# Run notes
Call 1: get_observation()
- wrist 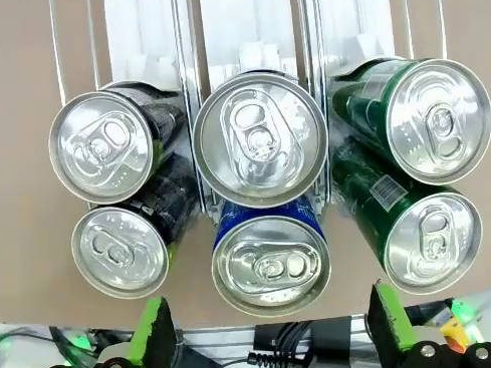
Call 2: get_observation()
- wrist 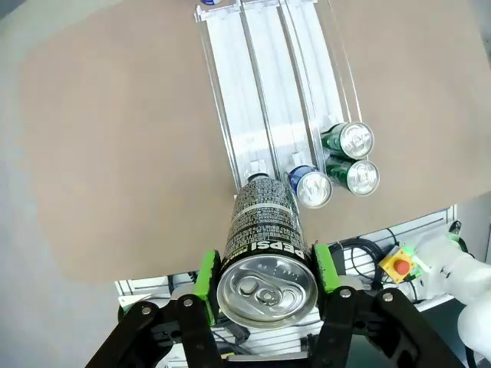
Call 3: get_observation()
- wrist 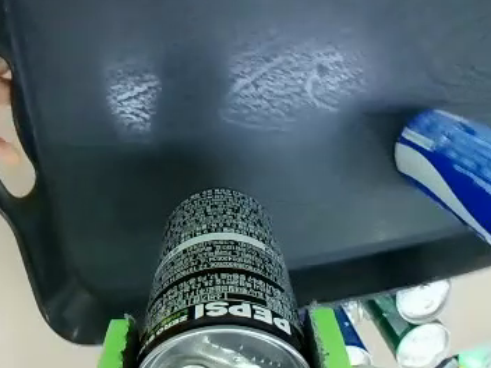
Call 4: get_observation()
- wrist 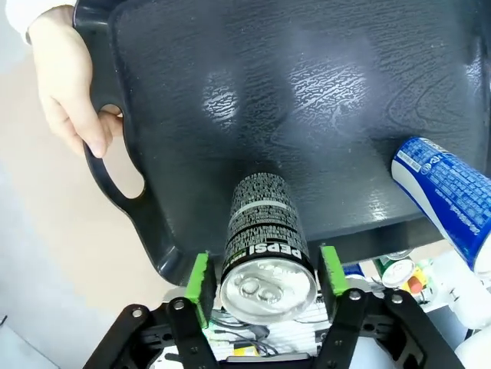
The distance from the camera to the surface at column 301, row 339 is 865 millimetres.
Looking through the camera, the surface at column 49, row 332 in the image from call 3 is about 517 millimetres away.
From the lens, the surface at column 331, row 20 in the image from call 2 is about 458 millimetres away.
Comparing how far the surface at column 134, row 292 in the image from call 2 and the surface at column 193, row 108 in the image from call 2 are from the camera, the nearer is the surface at column 193, row 108 in the image from call 2.
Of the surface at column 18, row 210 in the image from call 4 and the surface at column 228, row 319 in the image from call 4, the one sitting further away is the surface at column 228, row 319 in the image from call 4.
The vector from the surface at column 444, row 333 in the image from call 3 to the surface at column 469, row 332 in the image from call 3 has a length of 222 millimetres.
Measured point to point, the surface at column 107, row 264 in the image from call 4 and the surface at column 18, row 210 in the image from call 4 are 252 millimetres apart.
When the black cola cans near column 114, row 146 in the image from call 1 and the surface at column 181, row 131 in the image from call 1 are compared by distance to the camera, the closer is the black cola cans near column 114, row 146 in the image from call 1.
